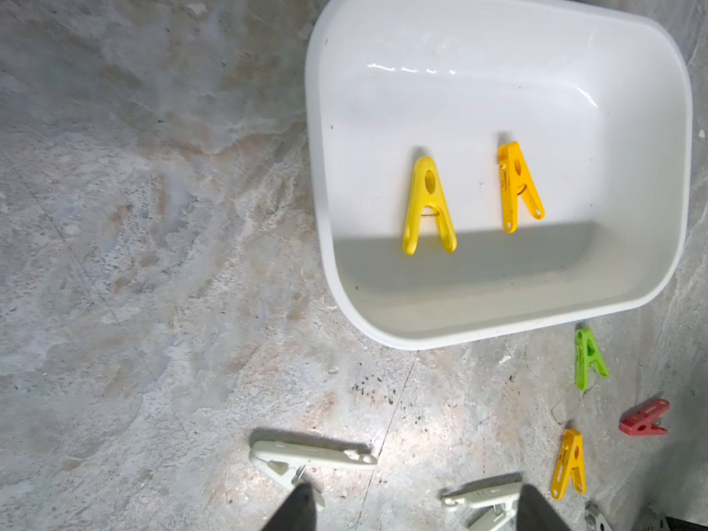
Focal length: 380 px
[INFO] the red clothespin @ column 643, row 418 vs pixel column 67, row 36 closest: pixel column 67, row 36
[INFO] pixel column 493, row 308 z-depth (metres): 0.23
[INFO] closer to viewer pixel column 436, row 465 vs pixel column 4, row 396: pixel column 4, row 396
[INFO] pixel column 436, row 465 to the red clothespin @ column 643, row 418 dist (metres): 0.20
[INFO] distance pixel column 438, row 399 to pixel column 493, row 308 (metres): 0.08
